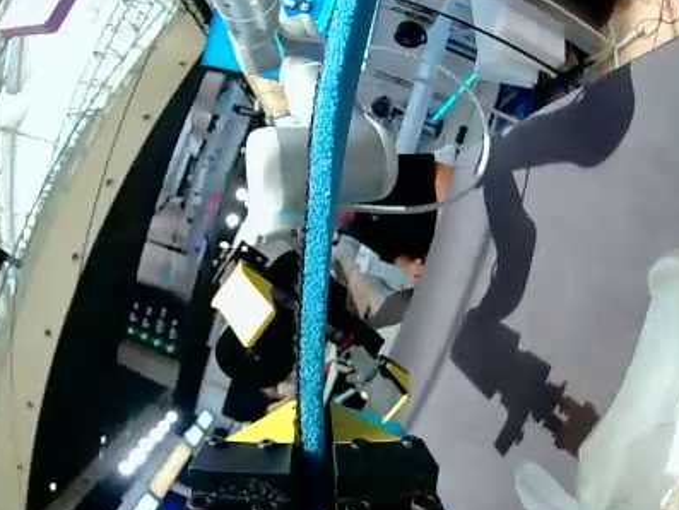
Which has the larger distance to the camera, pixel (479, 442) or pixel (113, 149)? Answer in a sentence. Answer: From the camera's viewpoint, the farther of pixel (479, 442) and pixel (113, 149) is pixel (113, 149).
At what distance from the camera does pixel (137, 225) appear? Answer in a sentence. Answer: From where the picture was taken, pixel (137, 225) is about 205.4 in away.
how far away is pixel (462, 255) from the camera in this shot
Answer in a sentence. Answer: In this image, the depth of pixel (462, 255) is roughly 28.7 in.
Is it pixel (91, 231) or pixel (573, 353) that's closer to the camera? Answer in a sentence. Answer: The nearer to the camera, of pixel (91, 231) and pixel (573, 353), is pixel (573, 353).
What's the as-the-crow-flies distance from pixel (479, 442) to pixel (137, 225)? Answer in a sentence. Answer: The real-world distance between pixel (479, 442) and pixel (137, 225) is approximately 235.1 in.
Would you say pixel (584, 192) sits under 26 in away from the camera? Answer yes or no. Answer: yes
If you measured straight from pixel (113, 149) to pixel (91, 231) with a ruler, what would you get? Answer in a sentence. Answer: distance from pixel (113, 149) to pixel (91, 231) is roughly 52.2 in
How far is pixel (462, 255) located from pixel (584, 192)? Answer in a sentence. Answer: A string stretched from pixel (462, 255) to pixel (584, 192) would measure 14.6 in.
